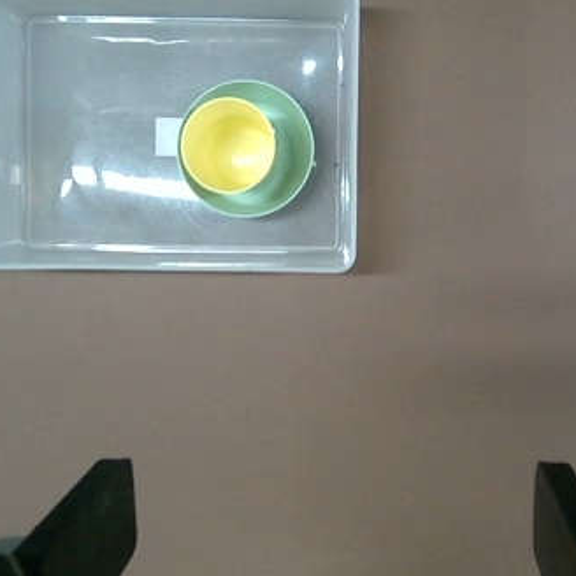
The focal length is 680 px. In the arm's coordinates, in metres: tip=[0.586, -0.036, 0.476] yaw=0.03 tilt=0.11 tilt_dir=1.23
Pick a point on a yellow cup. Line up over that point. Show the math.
Yellow cup: at (225, 143)
Spot straight below the gripper: (348, 319)
Offset right in the picture ≈ -0.098 m
Offset up in the picture ≈ 0.155 m
Picture right, in the arm's axes = (cos(yaw), sin(yaw)) = (cos(0.03), sin(0.03)) = (1.000, 0.030)
Picture up, in the arm's axes = (-sin(yaw), cos(yaw)) = (-0.030, 1.000)
Move = offset right × picture right + offset up × picture up = -0.098 × (1.000, 0.030) + 0.155 × (-0.030, 1.000) = (-0.103, 0.152) m
Target = tip + move = (0.586, -0.036) + (-0.103, 0.152) = (0.483, 0.116) m
Length of the move = √((-0.103)² + 0.152²) = 0.184 m
Lined up already (within 0.02 m)? 0.184 ≥ 0.02, so no
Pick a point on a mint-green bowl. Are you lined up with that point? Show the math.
Mint-green bowl: at (288, 176)
Spot straight below the gripper: (348, 319)
Offset right in the picture ≈ -0.049 m
Offset up in the picture ≈ 0.130 m
Picture right, in the arm's axes = (cos(yaw), sin(yaw)) = (cos(0.03), sin(0.03)) = (1.000, 0.030)
Picture up, in the arm's axes = (-sin(yaw), cos(yaw)) = (-0.030, 1.000)
Move = offset right × picture right + offset up × picture up = -0.049 × (1.000, 0.030) + 0.130 × (-0.030, 1.000) = (-0.053, 0.129) m
Target = tip + move = (0.586, -0.036) + (-0.053, 0.129) = (0.533, 0.093) m
Length of the move = √((-0.053)² + 0.129²) = 0.139 m
Lined up (within 0.02 m)? 0.139 ≥ 0.02, so no
